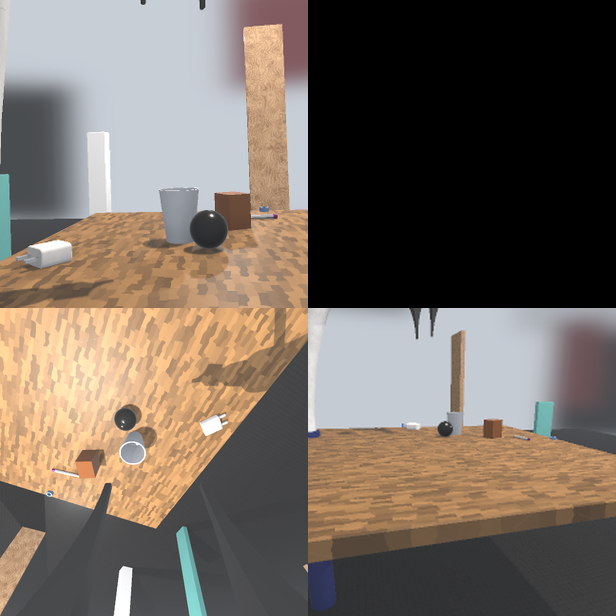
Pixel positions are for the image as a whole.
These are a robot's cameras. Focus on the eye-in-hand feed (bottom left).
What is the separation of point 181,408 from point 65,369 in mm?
293

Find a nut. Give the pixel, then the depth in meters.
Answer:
[49, 493], 0.597 meters

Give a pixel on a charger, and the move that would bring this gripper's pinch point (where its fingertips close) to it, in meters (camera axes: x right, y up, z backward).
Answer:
(212, 424), offset (0.151, 0.118, -0.301)

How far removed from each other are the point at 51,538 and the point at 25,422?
1801 mm

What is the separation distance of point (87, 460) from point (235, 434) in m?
1.099

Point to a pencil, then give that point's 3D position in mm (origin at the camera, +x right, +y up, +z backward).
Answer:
[65, 473], at (-283, -34, -543)

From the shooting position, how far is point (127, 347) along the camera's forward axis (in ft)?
1.240

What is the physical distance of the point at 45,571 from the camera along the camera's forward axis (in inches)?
86.15

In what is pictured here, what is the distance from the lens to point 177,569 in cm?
223.7

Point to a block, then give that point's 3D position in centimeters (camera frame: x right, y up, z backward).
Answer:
[87, 463], at (-17.7, -0.4, -46.0)

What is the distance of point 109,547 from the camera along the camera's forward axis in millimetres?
1942

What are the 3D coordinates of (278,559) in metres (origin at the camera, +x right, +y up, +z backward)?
(1.532, -1.199, -2.182)

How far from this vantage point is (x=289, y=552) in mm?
2098

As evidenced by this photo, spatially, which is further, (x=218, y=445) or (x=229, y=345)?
(x=218, y=445)

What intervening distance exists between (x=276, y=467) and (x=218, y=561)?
1411 millimetres

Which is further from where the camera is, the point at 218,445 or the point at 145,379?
the point at 218,445

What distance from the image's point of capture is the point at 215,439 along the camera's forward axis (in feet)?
1.670

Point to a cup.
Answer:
(133,448)

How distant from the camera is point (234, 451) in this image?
1.319 meters

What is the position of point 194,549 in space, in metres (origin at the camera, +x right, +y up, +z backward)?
(0.469, -1.003, -2.009)

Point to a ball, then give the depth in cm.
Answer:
(125,419), 40.9 cm

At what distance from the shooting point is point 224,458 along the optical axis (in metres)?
1.347
